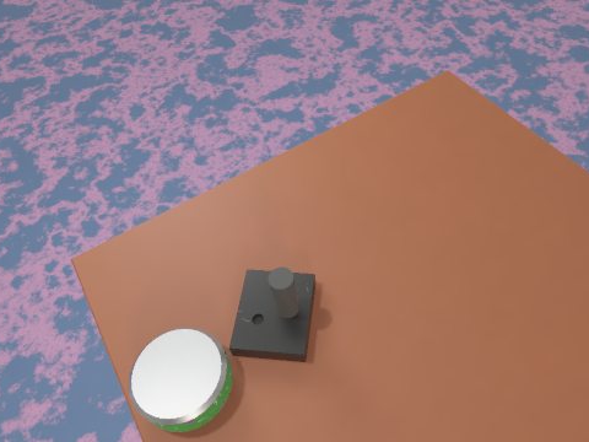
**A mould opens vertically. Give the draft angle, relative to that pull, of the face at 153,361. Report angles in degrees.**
90

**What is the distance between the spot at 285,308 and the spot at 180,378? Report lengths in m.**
0.106

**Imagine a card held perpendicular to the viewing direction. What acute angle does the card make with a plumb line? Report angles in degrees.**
54

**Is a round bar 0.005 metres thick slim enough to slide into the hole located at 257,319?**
Yes.

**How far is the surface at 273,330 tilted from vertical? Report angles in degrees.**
90

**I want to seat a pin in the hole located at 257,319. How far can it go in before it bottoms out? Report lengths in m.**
0.006

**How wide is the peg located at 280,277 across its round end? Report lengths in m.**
0.022

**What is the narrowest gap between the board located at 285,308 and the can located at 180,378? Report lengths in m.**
0.004

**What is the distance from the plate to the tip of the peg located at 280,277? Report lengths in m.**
0.058

